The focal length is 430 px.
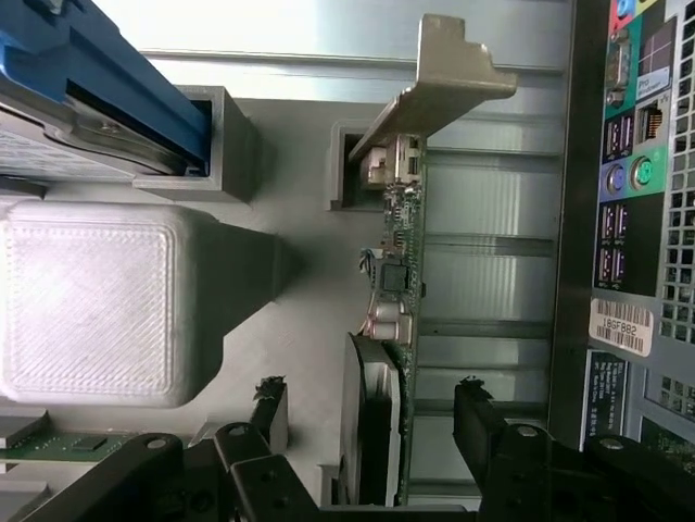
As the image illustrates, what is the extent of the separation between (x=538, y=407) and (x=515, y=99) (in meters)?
0.147

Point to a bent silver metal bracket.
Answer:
(439, 82)

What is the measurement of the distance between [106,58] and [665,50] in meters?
0.177

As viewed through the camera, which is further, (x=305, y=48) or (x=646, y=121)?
(x=305, y=48)

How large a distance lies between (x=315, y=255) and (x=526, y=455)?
12.6 cm

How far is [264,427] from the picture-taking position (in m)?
0.115

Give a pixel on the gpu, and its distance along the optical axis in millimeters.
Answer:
[397,273], 127 millimeters

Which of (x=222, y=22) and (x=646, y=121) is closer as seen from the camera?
(x=646, y=121)

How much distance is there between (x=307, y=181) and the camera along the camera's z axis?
197mm

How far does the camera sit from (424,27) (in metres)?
0.074

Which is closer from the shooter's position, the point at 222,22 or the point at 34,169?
the point at 34,169

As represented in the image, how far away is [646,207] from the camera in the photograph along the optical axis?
0.156 meters

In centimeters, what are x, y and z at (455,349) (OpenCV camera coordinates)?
(5.3, 4.0, 20.6)

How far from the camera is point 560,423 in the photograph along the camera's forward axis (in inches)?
7.56

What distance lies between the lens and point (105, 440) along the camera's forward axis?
191 millimetres

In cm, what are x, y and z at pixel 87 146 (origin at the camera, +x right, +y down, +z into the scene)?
(-6.9, -3.2, 11.2)

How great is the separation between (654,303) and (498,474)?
0.106 metres

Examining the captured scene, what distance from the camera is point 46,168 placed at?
15.2 centimetres

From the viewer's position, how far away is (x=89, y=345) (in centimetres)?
5.7
